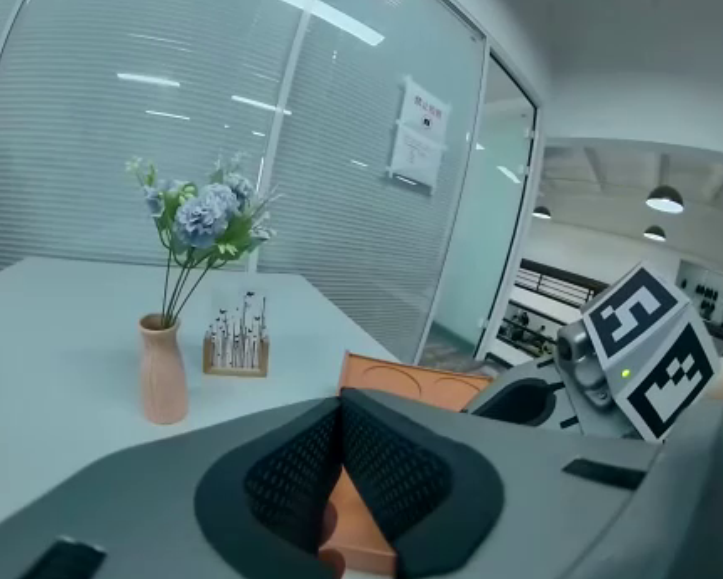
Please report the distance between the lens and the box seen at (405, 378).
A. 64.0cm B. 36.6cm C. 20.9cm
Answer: B.
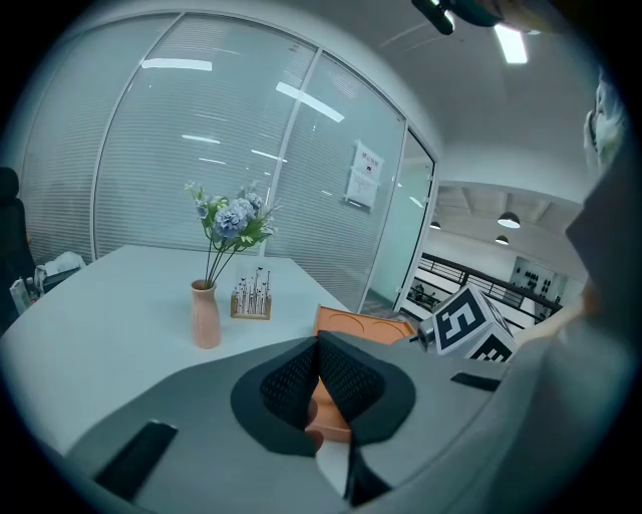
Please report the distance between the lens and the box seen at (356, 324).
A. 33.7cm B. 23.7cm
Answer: A.
